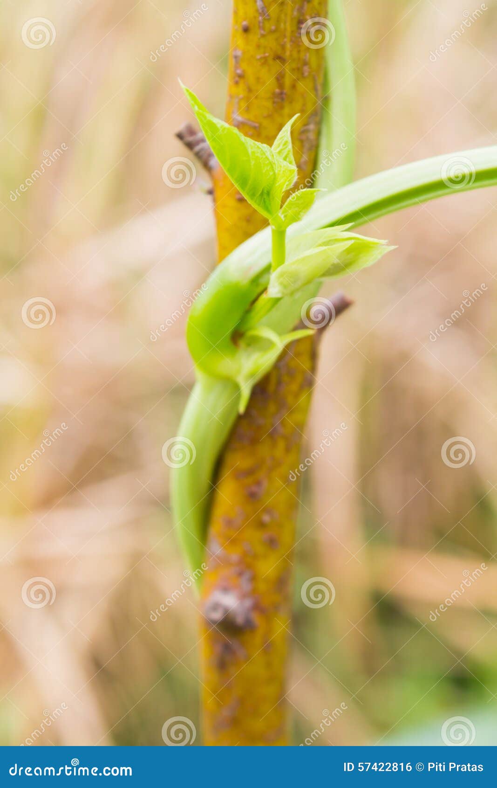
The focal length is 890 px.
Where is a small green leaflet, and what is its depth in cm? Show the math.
Pixel: (249, 159)
Endpoints: (182, 85), (282, 192)
Size in pixels = √((282 - 182)² + (192 - 85)²) = 146 px
Actual size ≈ 1.6 cm
Depth = focal length × actual size / size in pixels = 890 × 1.6 / 146 = 9.8 cm
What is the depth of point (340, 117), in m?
0.123
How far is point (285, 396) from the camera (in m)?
0.126
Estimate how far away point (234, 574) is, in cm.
13.0
